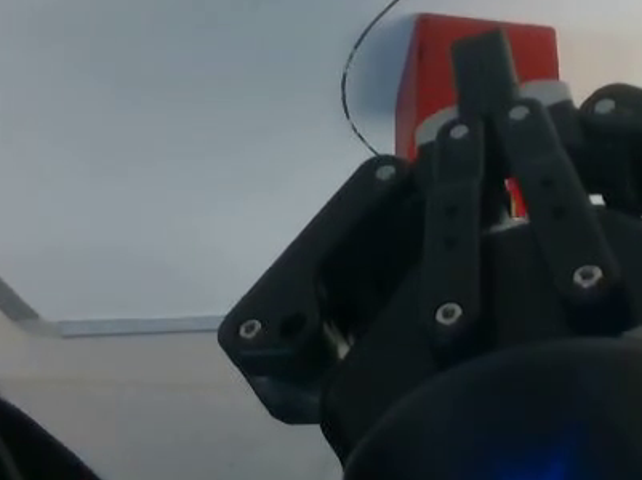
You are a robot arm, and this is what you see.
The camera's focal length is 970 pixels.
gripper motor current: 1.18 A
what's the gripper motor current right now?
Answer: the gripper motor current is 1.18 A.
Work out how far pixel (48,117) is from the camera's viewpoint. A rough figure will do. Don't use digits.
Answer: forty centimetres
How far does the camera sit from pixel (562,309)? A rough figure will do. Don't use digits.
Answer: thirteen centimetres
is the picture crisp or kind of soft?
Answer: it's kind of soft and a bit blurry.
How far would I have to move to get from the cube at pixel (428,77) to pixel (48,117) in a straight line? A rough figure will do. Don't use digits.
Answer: seventeen centimetres
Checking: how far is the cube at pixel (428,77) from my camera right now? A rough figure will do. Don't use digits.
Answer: thirty-two centimetres
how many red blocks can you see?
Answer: just one
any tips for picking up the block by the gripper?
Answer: grip opposite sides and squeeze gently
